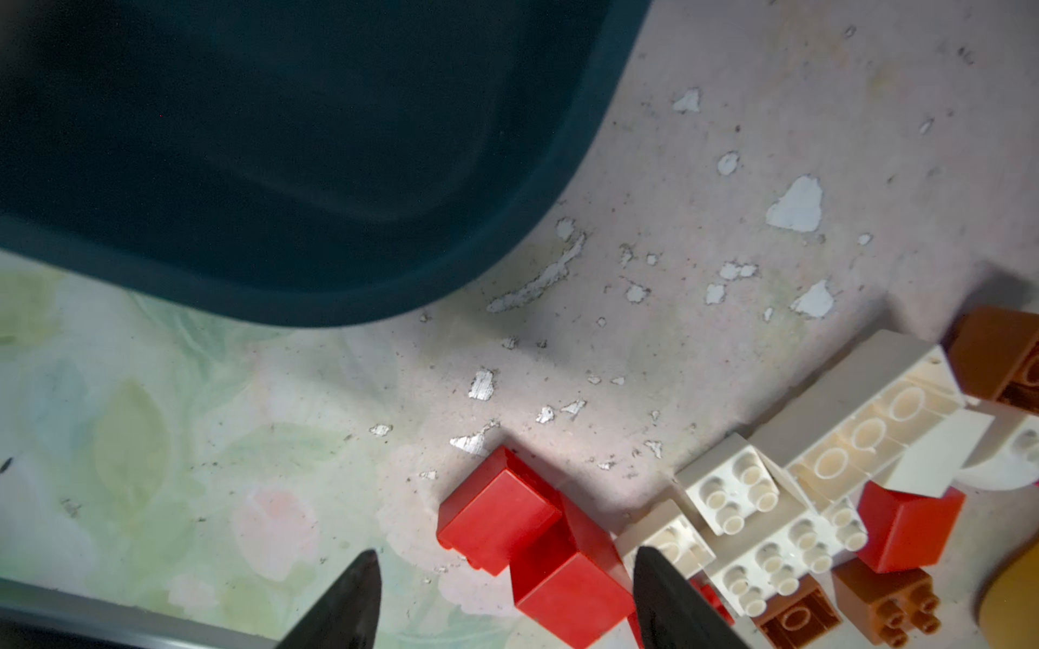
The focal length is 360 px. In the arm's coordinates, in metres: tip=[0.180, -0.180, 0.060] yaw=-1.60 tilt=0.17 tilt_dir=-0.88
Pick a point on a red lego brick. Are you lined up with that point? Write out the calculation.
Red lego brick: at (499, 510)
Going straight down, the gripper lands at: (484, 441)
Offset right in the picture: about 0.004 m
Offset up in the picture: about -0.018 m
Picture right, in the arm's axes = (cos(yaw), sin(yaw)) = (cos(-1.60), sin(-1.60)) = (-0.029, -1.000)
Picture up, in the arm's axes = (-sin(yaw), cos(yaw)) = (1.000, -0.029)
Move = offset right * picture right + offset up * picture up = 0.004 * (-0.029, -1.000) + (-0.018) * (1.000, -0.029) = (-0.018, -0.003) m
Target = tip + move = (0.180, -0.180) + (-0.018, -0.003) = (0.162, -0.183) m
Length of the move = sqrt((-0.018)^2 + (-0.003)^2) = 0.018 m
Lined up (within 0.02 m)? 0.018 < 0.02, so yes
